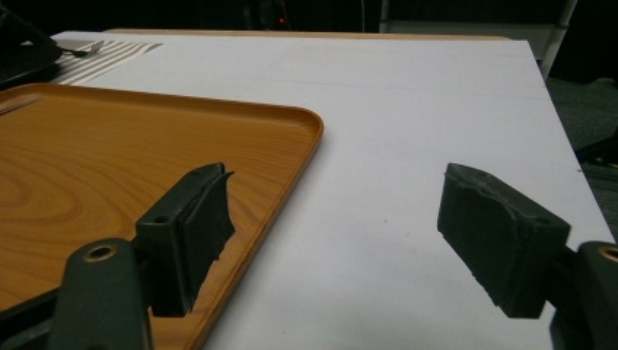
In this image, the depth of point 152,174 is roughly 8.8 in.
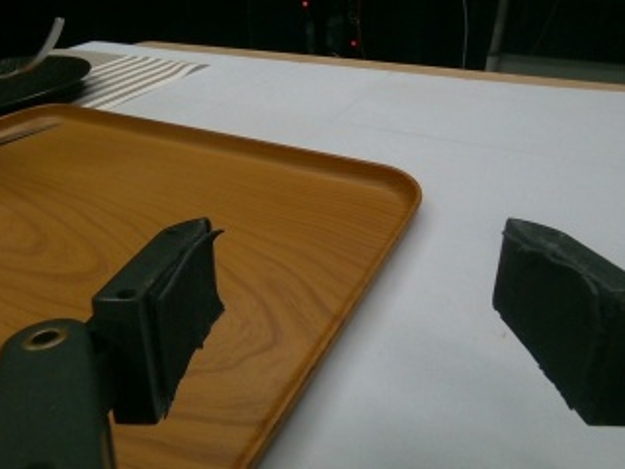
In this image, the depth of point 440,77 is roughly 17.3 in.
